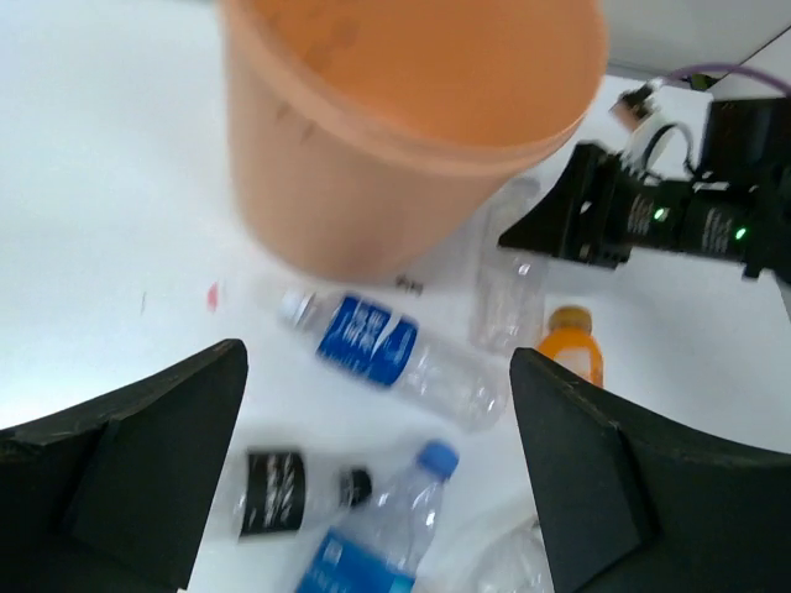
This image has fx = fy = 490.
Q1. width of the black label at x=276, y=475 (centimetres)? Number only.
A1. 3.9

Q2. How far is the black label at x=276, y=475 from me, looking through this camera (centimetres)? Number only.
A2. 33.4

